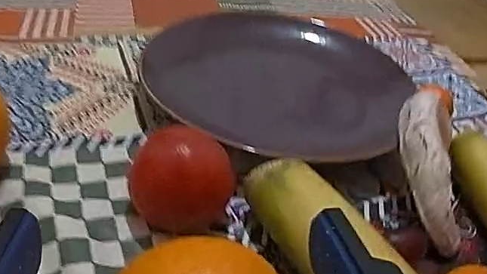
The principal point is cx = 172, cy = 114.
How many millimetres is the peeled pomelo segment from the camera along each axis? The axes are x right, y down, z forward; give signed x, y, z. (125, 37, 203)
